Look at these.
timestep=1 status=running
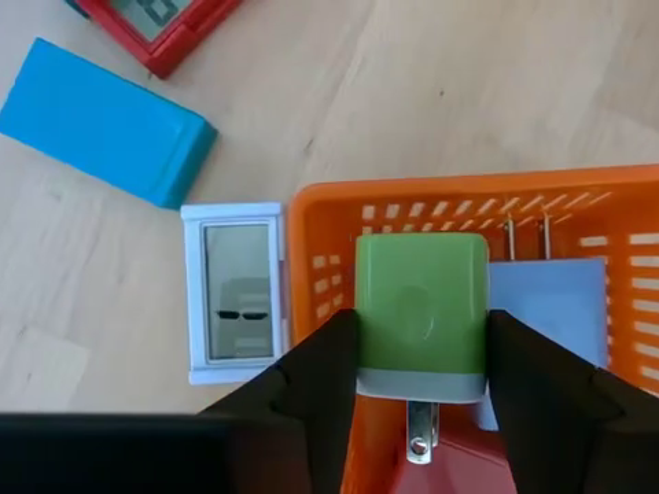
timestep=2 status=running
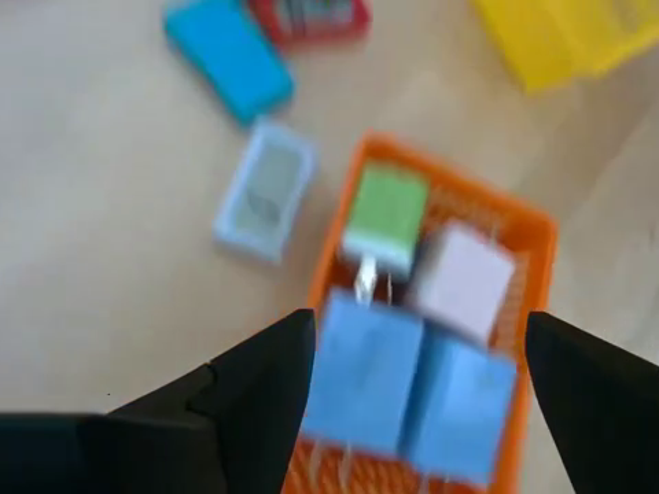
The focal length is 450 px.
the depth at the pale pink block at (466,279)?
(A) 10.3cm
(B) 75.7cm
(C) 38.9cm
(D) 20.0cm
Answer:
D
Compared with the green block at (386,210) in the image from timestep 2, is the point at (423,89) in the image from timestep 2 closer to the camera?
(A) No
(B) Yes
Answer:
A
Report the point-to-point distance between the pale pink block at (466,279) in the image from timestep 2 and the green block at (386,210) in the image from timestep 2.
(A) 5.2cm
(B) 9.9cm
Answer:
A
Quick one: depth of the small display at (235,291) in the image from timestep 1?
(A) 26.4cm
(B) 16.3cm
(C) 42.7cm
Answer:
B
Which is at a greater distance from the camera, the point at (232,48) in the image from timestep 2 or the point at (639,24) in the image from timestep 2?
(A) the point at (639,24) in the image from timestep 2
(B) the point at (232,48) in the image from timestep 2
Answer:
A
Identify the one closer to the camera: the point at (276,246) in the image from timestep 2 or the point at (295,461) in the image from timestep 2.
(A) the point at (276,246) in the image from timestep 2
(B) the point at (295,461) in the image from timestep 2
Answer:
B
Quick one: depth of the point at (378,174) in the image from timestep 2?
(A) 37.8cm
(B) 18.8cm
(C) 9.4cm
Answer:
B
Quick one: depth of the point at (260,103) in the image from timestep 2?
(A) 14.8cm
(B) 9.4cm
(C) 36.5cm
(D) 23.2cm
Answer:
D
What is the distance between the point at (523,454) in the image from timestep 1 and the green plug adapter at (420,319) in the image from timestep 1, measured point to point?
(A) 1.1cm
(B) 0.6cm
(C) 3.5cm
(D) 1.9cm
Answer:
C
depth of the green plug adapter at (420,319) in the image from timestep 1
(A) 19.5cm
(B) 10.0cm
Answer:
B
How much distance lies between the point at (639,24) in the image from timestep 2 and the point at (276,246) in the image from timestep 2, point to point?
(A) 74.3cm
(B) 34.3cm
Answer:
B
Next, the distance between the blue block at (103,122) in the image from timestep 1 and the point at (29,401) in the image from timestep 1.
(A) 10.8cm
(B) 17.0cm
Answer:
A
